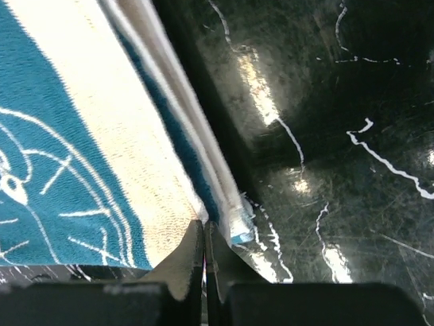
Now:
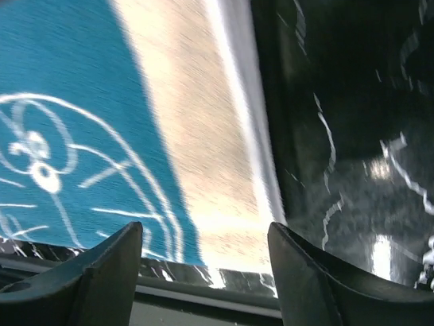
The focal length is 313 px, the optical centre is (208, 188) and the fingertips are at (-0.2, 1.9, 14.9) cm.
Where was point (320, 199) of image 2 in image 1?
[304, 205]
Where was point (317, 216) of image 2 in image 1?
[307, 224]
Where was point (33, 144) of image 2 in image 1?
out of view
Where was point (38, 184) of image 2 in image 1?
[11, 197]
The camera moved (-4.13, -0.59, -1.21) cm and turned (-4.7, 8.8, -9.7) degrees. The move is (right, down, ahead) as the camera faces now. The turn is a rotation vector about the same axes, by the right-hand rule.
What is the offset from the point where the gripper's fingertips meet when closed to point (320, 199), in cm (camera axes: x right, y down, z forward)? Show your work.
Match in image 1: (304, 205)
Lens distortion: small
Corrected for the turn = (304, 205) rotated by (4.7, -8.8, 9.7) degrees = (251, 191)
Shift in x = 251 − 320 = -69 px
Pixels from centre = 251 − 208 = 43 px
Depth = (focal length × move right − pixels from centre × move ahead) ÷ shift = (313 × (-4.13) − 43 × (-1.21)) ÷ (-69) = (-1292.69 − (-52.03)) ÷ (-69) = -1240.66 ÷ (-69) = 18.0 cm
Right of the camera = (x − centre x) × depth ÷ focal length = (320 − 208) × 18.0 ÷ 313 = 6.4 cm
Down from the camera = (y − centre y) × depth ÷ focal length = (199 − 188) × 18.0 ÷ 313 = 0.6 cm
From the fingertips = (right, down, depth) − fingertips = (6.4, 0.6, 18.0) − (-0.2, 1.9, 14.9) = (6.6, -1.3, 3.1) cm
If I closed now, would that point be between the fingertips? no
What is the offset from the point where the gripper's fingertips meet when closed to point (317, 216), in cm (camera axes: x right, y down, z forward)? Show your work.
Match in image 1: (307, 224)
Lens distortion: small
Corrected for the turn = (307, 224) rotated by (4.7, -8.8, 9.7) degrees = (251, 209)
Shift in x = 251 − 317 = -66 px
Pixels from centre = 251 − 208 = 43 px
Depth = (focal length × move right − pixels from centre × move ahead) ÷ shift = (313 × (-4.13) − 43 × (-1.21)) ÷ (-66) = (-1292.69 − (-52.03)) ÷ (-66) = -1240.66 ÷ (-66) = 18.8 cm
Right of the camera = (x − centre x) × depth ÷ focal length = (317 − 208) × 18.8 ÷ 313 = 6.5 cm
Down from the camera = (y − centre y) × depth ÷ focal length = (216 − 188) × 18.8 ÷ 313 = 1.7 cm
From the fingertips = (right, down, depth) − fingertips = (6.5, 1.7, 18.8) − (-0.2, 1.9, 14.9) = (6.7, -0.2, 3.9) cm
If I closed now, would that point be between the fingertips? no
